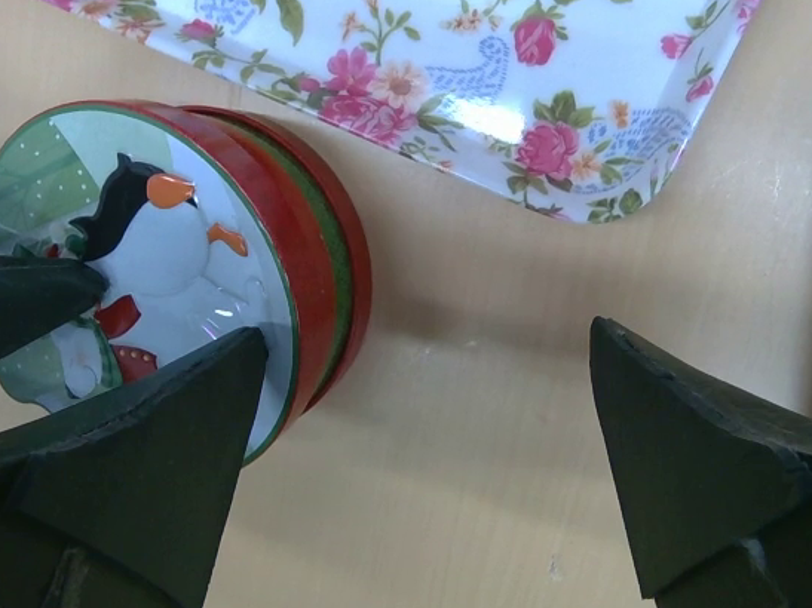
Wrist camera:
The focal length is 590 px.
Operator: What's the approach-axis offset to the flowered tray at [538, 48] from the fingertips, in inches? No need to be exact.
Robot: 3 inches
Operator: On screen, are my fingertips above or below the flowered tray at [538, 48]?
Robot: below
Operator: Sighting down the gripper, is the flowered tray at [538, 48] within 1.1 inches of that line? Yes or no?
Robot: no
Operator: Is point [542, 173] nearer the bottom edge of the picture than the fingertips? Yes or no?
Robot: no
